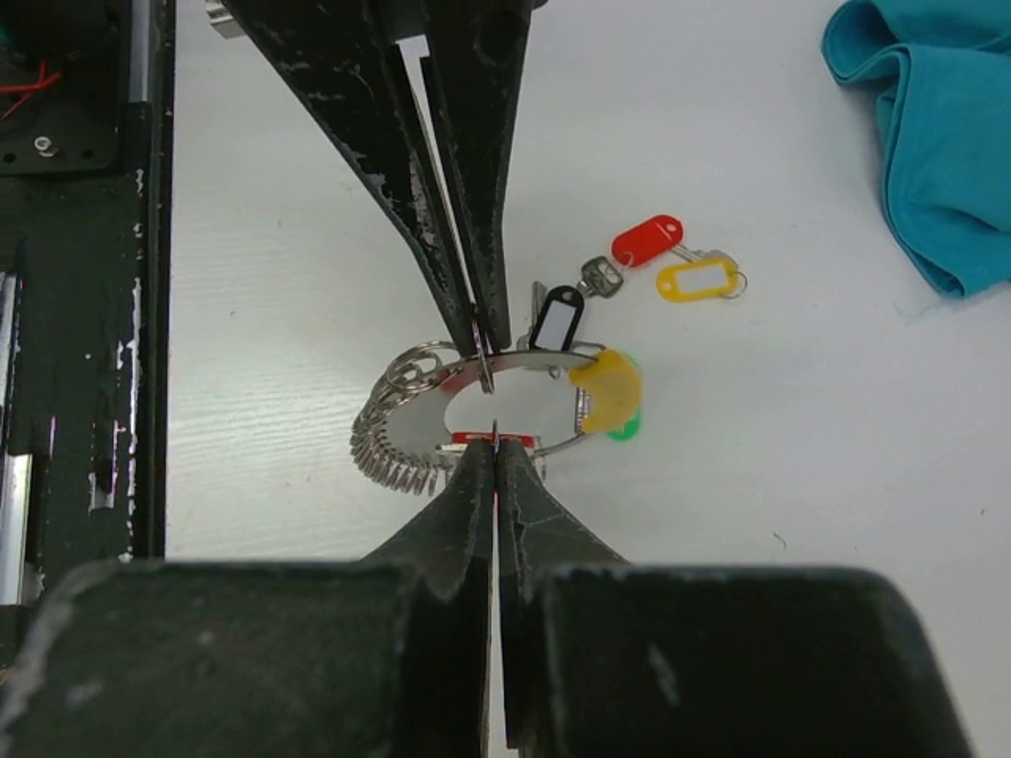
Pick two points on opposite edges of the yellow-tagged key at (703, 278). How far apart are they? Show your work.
True size ≈ 4.9 cm
Edge pixels: (656, 287), (737, 273)
Size in pixels = √((737 - 656)² + (287 - 273)²) = 82 px
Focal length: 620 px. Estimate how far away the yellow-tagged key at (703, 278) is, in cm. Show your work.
Depth = focal length · true size / size in pixels = 620 · 4.9 / 82 = 37.0 cm
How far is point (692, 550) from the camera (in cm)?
31.4
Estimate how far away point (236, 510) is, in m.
0.30
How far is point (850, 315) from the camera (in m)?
0.36
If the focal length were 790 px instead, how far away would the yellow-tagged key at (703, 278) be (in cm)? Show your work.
Depth = focal length · true size / size in pixels = 790 · 4.9 / 82 = 47.2 cm
